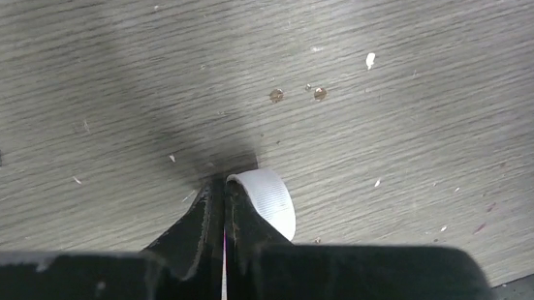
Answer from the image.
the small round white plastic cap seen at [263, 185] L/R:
right
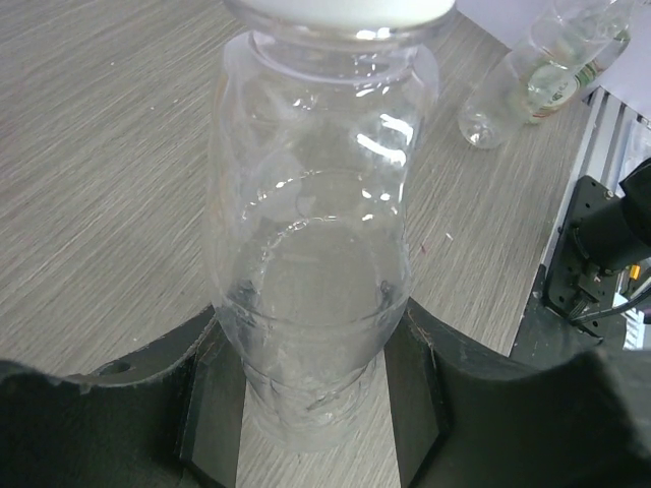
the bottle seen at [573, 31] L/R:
right
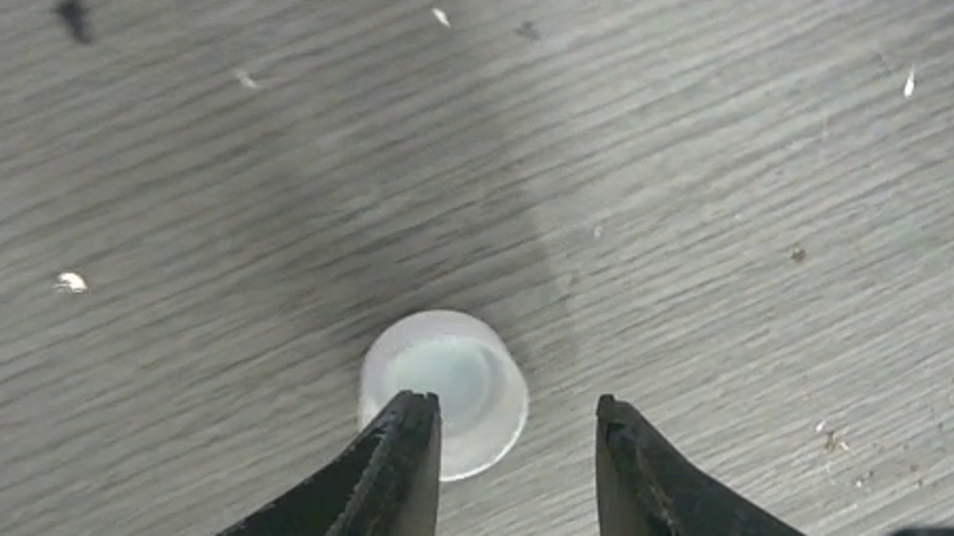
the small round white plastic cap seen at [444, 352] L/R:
left
